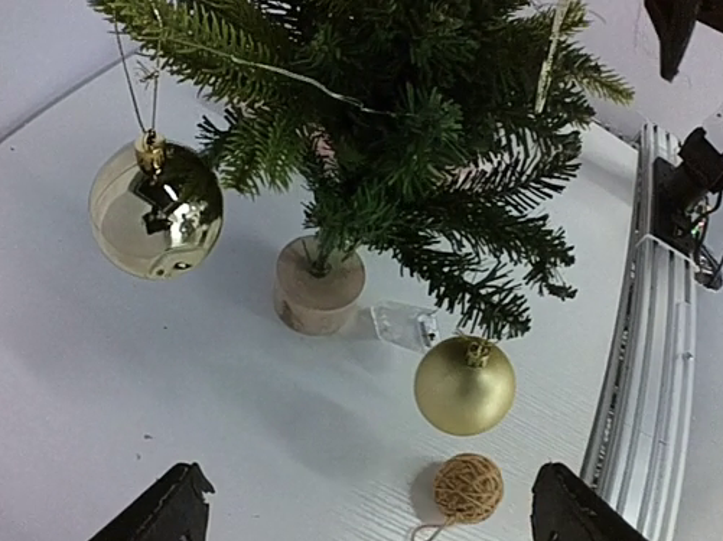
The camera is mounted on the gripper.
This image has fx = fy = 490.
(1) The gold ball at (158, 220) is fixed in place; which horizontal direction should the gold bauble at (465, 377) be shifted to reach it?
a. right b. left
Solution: b.
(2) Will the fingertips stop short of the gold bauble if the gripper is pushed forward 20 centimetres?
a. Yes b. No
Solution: b.
